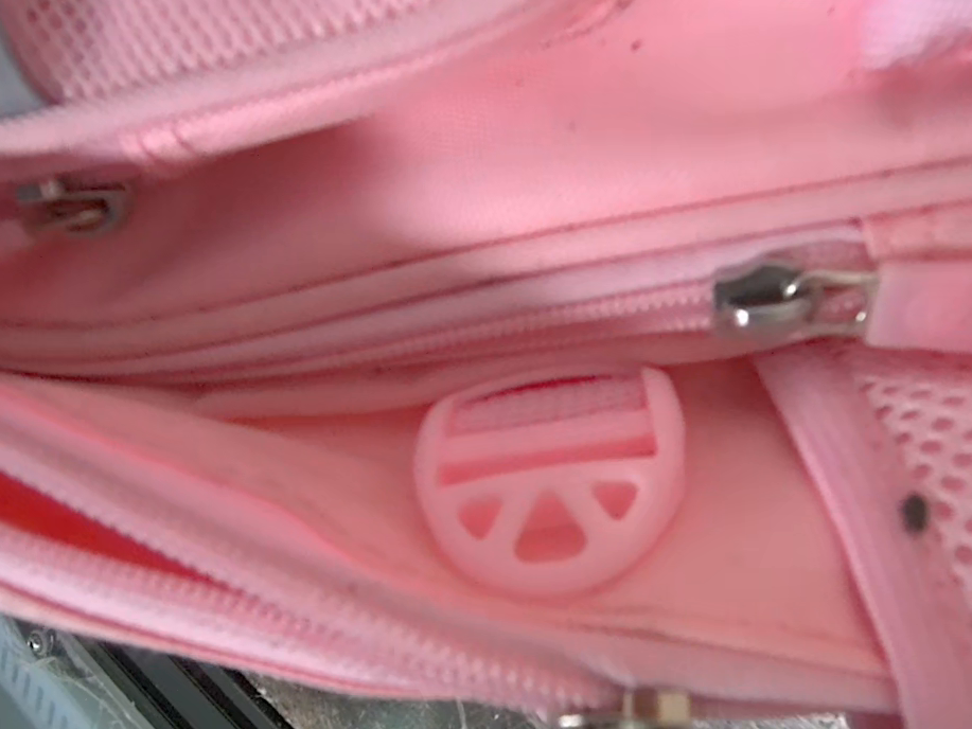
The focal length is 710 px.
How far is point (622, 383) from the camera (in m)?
0.10
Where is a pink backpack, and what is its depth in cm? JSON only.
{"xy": [487, 261], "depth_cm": 9.5}
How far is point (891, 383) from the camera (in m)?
0.09
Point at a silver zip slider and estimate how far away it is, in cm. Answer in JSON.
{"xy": [776, 301], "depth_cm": 8.9}
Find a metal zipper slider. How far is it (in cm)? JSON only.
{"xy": [70, 208], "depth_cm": 9.9}
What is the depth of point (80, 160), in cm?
9.4
